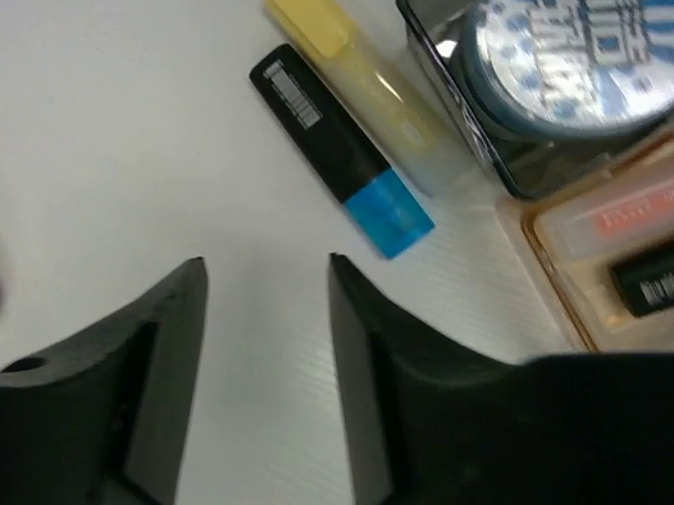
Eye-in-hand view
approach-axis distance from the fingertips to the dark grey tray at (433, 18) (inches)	2.4
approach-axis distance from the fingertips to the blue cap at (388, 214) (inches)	1.9
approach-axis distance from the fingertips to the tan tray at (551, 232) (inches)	1.6
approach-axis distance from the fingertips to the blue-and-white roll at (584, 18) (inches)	1.9
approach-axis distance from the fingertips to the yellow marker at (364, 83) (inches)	3.6
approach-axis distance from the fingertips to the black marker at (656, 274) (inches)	0.8
